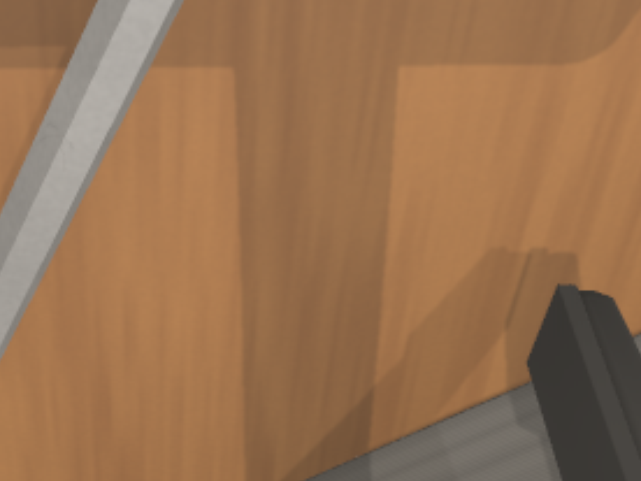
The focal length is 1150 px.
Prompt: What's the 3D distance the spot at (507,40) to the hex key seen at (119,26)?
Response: Approximately 1.4 inches.

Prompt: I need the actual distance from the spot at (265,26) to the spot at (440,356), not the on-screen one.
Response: Approximately 1.9 inches.

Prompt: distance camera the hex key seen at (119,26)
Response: Approximately 3.5 inches.

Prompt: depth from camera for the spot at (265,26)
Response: Approximately 3.9 inches.

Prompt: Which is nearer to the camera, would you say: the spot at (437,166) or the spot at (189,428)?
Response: The spot at (437,166).

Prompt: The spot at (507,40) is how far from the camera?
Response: Approximately 4.1 inches.

